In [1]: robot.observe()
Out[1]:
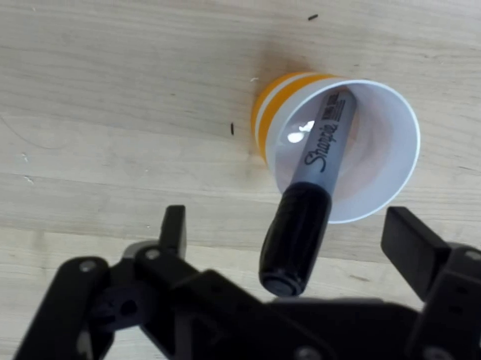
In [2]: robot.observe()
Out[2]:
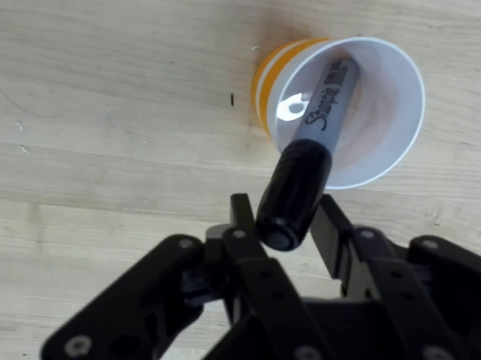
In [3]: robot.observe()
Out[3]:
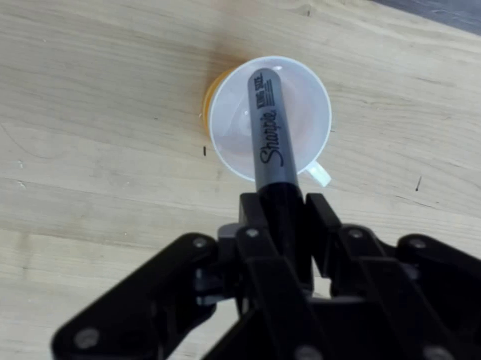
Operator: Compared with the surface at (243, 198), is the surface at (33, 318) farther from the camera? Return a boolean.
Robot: True
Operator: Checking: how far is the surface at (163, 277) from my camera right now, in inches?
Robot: Roughly 3.9 inches.
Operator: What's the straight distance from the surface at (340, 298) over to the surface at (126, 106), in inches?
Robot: Roughly 8.8 inches.
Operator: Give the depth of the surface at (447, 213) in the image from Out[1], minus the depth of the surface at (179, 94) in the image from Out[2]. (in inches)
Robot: 2.5 inches.
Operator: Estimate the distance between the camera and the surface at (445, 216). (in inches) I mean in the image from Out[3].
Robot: Roughly 14.0 inches.
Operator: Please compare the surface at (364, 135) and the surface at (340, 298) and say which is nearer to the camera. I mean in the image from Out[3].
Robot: The surface at (340, 298).
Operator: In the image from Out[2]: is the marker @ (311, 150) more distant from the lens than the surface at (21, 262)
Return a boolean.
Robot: False
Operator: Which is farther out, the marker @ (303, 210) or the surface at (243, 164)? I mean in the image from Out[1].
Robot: The surface at (243, 164).
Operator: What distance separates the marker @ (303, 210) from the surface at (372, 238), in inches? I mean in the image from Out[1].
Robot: Roughly 6.5 inches.
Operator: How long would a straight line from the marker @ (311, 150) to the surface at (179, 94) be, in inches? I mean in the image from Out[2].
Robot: Roughly 4.5 inches.
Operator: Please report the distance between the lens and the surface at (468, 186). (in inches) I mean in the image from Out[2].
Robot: Roughly 11.9 inches.
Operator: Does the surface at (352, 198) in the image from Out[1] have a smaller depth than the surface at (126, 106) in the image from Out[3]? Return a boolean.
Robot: True
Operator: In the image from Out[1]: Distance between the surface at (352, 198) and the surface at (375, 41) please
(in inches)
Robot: Roughly 4.5 inches.
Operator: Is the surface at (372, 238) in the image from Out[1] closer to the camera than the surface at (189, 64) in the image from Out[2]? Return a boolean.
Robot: False
